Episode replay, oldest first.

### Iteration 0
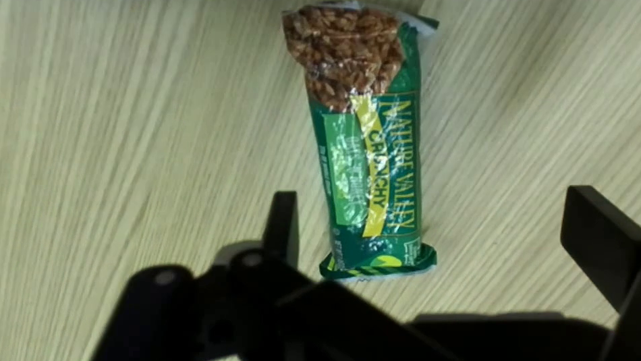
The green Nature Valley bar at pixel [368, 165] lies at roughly 8.0 inches from the camera.

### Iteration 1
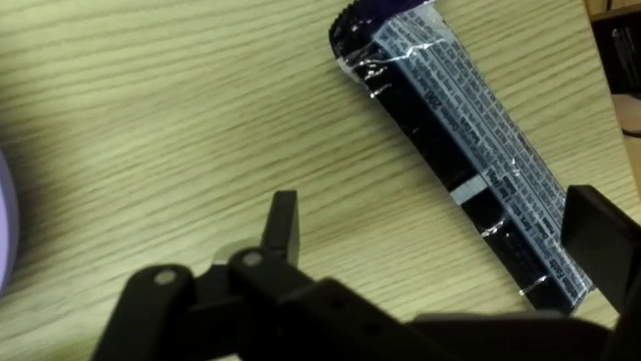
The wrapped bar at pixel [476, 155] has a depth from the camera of 7.1 inches.
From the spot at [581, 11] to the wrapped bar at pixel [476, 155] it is 3.1 inches.
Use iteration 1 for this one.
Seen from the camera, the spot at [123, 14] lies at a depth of 7.0 inches.

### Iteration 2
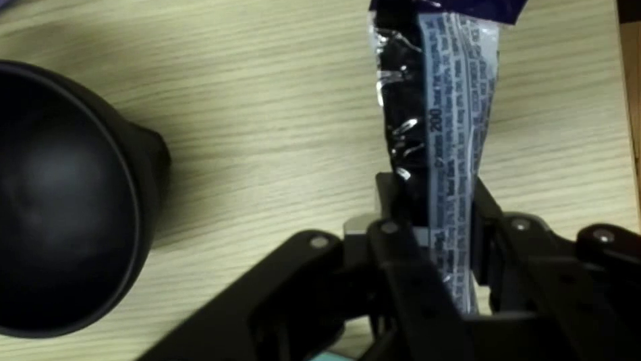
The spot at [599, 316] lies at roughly 3.5 inches from the camera.

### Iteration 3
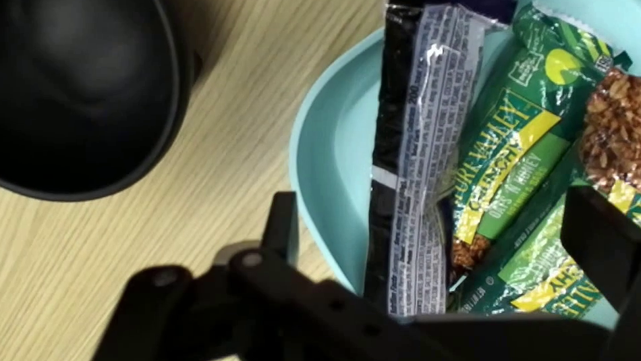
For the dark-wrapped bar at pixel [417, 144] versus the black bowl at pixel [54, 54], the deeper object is the black bowl.
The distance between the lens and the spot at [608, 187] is 7.4 inches.
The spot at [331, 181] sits 9.7 inches from the camera.
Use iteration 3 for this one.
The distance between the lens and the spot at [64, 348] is 13.4 inches.
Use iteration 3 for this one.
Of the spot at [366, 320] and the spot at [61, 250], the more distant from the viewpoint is the spot at [61, 250].
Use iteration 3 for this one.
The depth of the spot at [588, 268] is 5.7 inches.
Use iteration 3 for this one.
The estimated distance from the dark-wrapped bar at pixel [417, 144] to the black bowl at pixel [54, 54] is 6.9 inches.
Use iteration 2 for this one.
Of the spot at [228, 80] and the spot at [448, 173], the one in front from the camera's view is the spot at [448, 173].
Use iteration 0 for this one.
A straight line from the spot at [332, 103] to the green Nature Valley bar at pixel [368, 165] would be 1.2 inches long.
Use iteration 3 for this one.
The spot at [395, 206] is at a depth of 7.0 inches.
